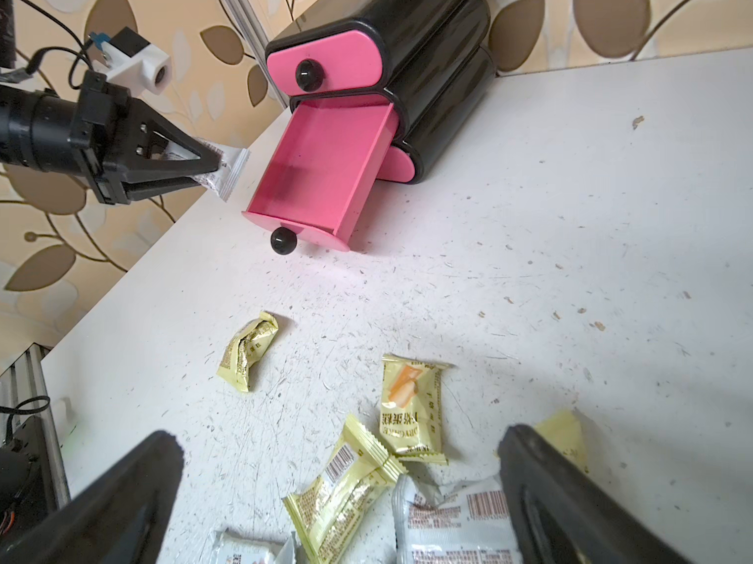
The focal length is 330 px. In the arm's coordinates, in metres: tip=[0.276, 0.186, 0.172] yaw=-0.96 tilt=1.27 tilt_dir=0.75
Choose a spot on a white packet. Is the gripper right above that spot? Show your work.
White packet: pixel (452, 521)
Going straight down, the gripper lands at: (442, 533)
Offset right in the picture ≈ 0.006 m
Offset up in the picture ≈ 0.004 m
Picture right, in the arm's axes = (cos(yaw), sin(yaw)) = (cos(-0.96), sin(-0.96)) = (0.574, -0.819)
Picture up, in the arm's axes = (-sin(yaw), cos(yaw)) = (0.819, 0.574)
Move = offset right × picture right + offset up × picture up = 0.006 × (0.574, -0.819) + 0.004 × (0.819, 0.574) = (0.007, -0.003) m
New position = tip + move = (0.276, 0.186) + (0.007, -0.003) = (0.283, 0.183) m
Distance to move = √(0.007² + (-0.003)²) = 0.008 m
Lined up (within 0.02 m)? 0.008 < 0.02, so yes
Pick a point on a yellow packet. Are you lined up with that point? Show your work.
Yellow packet: pixel (410, 429)
Going straight down, the gripper lands at: (442, 533)
Offset right in the picture ≈ -0.010 m
Offset up in the picture ≈ 0.054 m
Picture right, in the arm's axes = (cos(yaw), sin(yaw)) = (cos(-0.96), sin(-0.96)) = (0.574, -0.819)
Picture up, in the arm's axes = (-sin(yaw), cos(yaw)) = (0.819, 0.574)
Move = offset right × picture right + offset up × picture up = -0.010 × (0.574, -0.819) + 0.054 × (0.819, 0.574) = (0.038, 0.039) m
New position = tip + move = (0.276, 0.186) + (0.038, 0.039) = (0.314, 0.225) m
Distance to move = √(0.038² + 0.039²) = 0.054 m
Lined up (within 0.02 m)? 0.054 ≥ 0.02, so no
